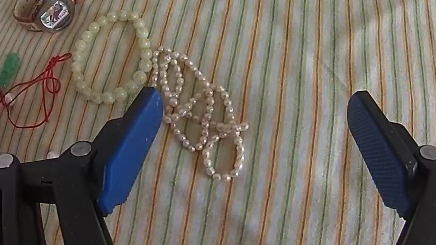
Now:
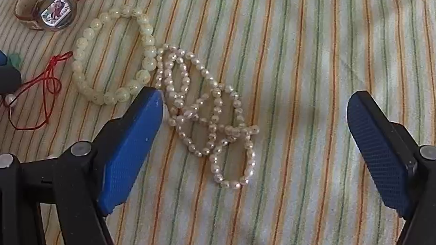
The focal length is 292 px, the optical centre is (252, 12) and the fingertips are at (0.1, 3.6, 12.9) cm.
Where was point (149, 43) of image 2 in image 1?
[145, 45]
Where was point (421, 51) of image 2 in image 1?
[399, 56]
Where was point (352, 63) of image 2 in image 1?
[334, 67]
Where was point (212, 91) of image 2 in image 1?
[205, 91]
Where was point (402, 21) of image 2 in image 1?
[382, 27]
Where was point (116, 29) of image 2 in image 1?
[113, 31]
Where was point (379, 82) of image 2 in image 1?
[359, 84]
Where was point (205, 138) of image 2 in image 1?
[198, 134]
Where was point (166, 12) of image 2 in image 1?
[161, 16]
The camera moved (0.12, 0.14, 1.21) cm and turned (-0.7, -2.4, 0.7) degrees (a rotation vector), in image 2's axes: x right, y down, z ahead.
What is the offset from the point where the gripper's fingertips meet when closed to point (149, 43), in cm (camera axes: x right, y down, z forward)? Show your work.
In image 1: (145, 45)
Lens distortion: small
Without the rotation = (145, 45) rotated by (0.7, 2.4, -0.7) degrees = (159, 42)
Disparity in x = 159 − 149 = 10 px
Pixels from centre = 159 − 252 = -93 px
Depth = (focal length × move right − pixels from centre × move ahead) ÷ disparity = (292 × 0.12 − (-93) × 1.21) ÷ 10 = (35.04 − (-112.53)) ÷ 10 = 147.57 ÷ 10 = 14.8 cm
Right of the camera ≈ -5.5 cm
Down from the camera ≈ 1.6 cm
Offset = (right, down, depth) − fingertips = (-5.5, 1.6, 14.8) − (0.1, 3.6, 12.9) = (-5.6, -2.0, 1.9) cm
Between the fingers? no
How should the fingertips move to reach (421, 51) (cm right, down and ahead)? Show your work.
In image 1: (399, 56)
Lens distortion: too large to triangulate
Estimated depth ≈ 13.7 cm
Right of the camera ≈ 9.1 cm
Down from the camera ≈ 2.1 cm
Offset = (right, down, depth) − fingertips = (9.1, 2.1, 13.7) − (0.1, 3.6, 12.9) = (9.0, -1.5, 0.8) cm
Between the fingers? no
